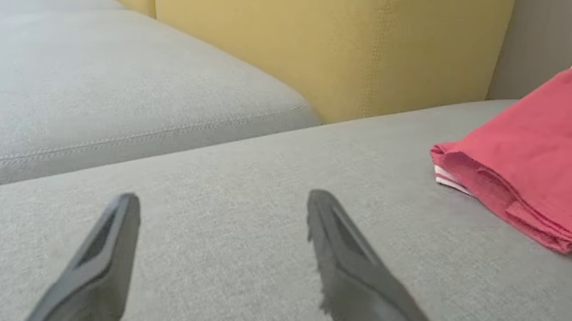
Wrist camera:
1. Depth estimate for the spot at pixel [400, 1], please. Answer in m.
The depth is 0.641 m.
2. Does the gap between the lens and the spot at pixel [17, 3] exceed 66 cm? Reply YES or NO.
YES
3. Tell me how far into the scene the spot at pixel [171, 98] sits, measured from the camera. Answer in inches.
Looks like 24.3 in.
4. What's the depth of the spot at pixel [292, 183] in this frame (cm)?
Roughly 35.8 cm.
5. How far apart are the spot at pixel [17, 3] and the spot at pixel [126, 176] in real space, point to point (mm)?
Looks like 1640 mm.
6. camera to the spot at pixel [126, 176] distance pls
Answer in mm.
About 365 mm from the camera.
